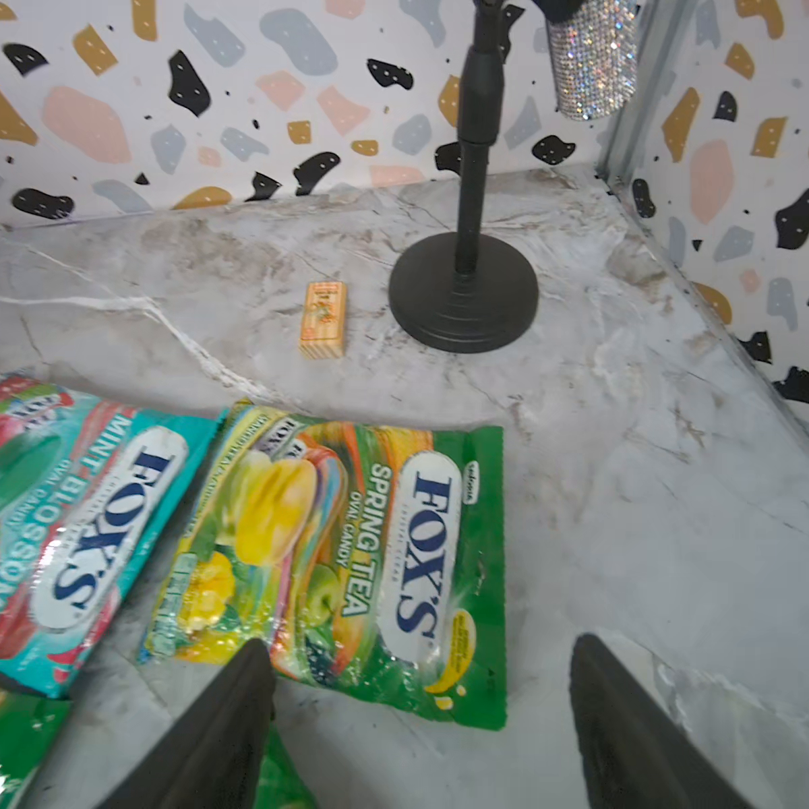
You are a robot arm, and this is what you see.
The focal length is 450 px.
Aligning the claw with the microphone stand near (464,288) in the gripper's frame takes 3.5cm right and 0.9cm up.
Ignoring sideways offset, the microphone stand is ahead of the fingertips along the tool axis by 26.6cm.
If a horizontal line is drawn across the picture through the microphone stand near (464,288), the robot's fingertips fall below it.
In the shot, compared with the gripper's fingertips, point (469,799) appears lower.
